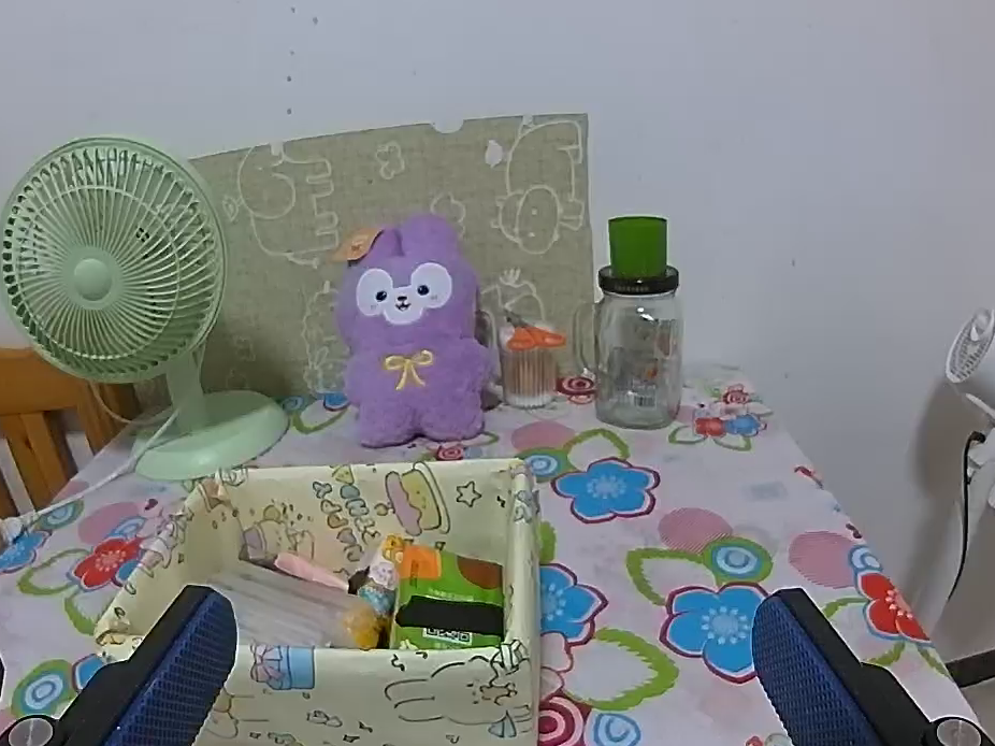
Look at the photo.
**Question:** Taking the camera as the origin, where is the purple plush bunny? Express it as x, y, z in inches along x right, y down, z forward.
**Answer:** (-2.6, -1.2, 22.9)

